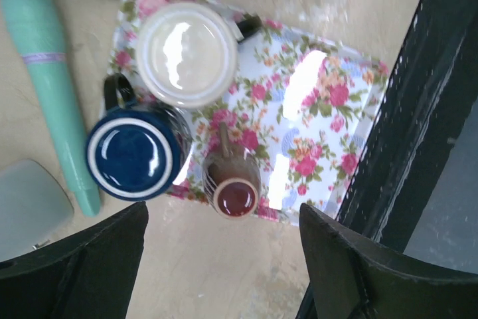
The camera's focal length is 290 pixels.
> To increase the gap between the dark blue mug at <139, 139> and the small brown mug at <231, 171> by moving only the dark blue mug at <139, 139>, do I sweep it right or left in the image?
left
> If arms enter from the left and right edges of the photo and the nearer arm always does the grasp, should the left arm take the teal tube?
yes
> In a Cartesian frame with y pointing up over the image, would subtracting the y of the teal tube from the y of the dark blue mug at <139, 139> give a negative or positive number?
negative
> To drag the dark blue mug at <139, 139> toward the middle of the image, which side of it do you hold, right or left?
right
> If the arms must not cross, with one working from the image's left and the other from its right, which object goes to the left arm, the teal tube or the small brown mug at <231, 171>?
the teal tube
